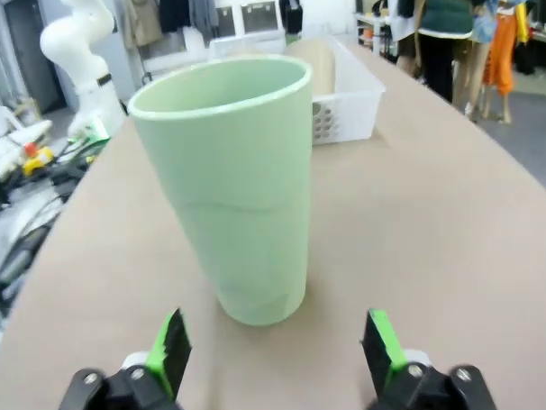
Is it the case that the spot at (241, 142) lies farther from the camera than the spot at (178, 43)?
no
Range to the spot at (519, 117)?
227.6 centimeters
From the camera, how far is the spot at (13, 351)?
20.3 centimeters
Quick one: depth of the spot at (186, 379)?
18.9 centimeters
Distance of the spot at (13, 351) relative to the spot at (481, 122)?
286.7 centimeters
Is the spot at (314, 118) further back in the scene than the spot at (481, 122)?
no
